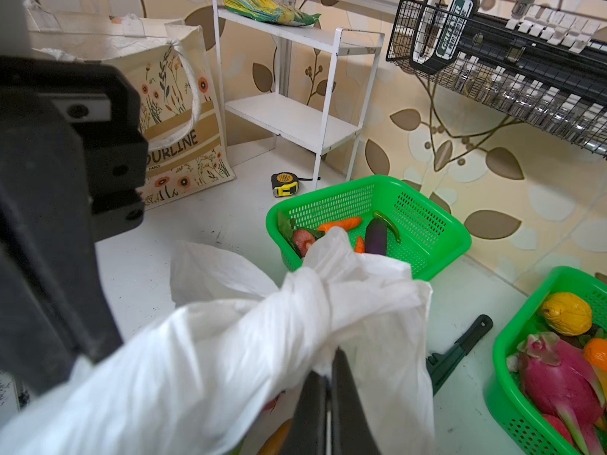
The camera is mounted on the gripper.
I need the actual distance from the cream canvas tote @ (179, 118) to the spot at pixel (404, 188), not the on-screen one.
50.2 cm
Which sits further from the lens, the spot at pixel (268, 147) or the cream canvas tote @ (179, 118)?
the spot at pixel (268, 147)
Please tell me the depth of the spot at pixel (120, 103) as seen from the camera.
10.6 cm
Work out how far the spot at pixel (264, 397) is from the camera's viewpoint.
7.4 cm
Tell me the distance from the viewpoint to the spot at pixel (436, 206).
54.7 cm
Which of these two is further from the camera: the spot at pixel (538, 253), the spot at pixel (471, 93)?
the spot at pixel (538, 253)
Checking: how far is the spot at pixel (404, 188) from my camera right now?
59.4 cm
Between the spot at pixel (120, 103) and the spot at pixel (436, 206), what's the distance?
57.8 cm
